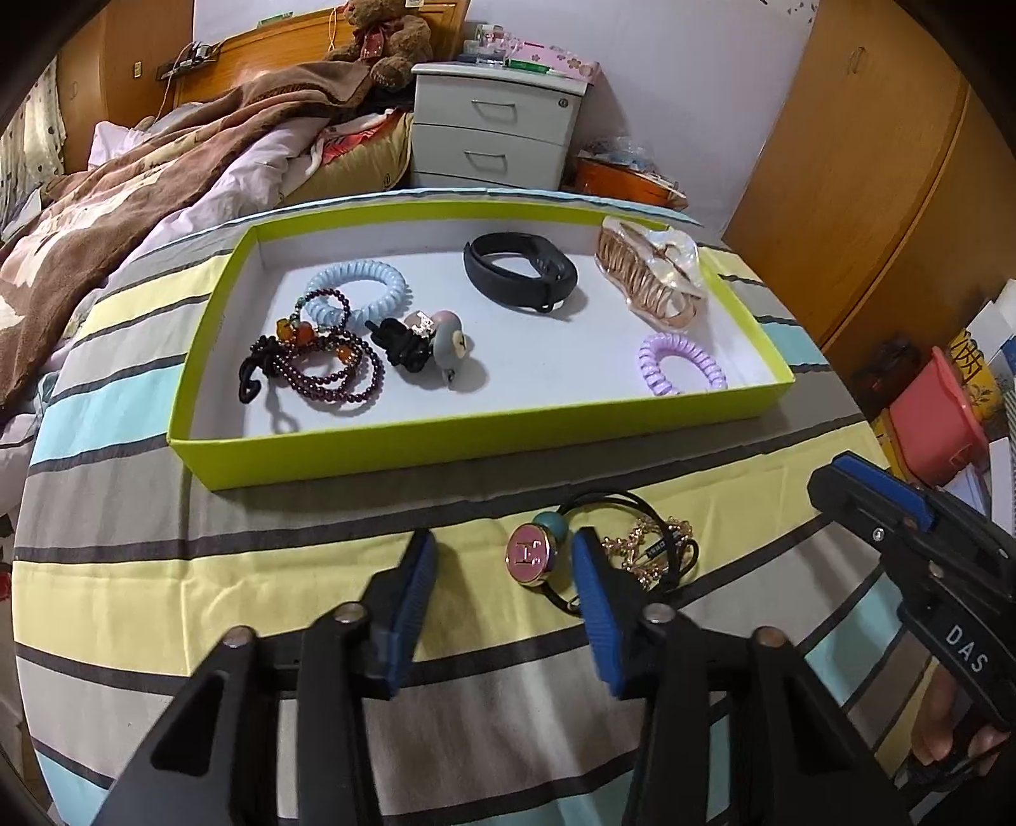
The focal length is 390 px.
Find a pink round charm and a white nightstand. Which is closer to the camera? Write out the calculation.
Pink round charm: pixel (531, 546), depth ≈ 12.2 cm
White nightstand: pixel (484, 124), depth ≈ 69.2 cm
Compare the depths: 12.2 < 69.2
Answer: pink round charm
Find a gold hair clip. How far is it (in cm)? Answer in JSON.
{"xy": [654, 268], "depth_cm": 18.0}
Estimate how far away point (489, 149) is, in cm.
74.7
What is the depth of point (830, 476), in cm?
10.9
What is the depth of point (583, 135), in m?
0.97
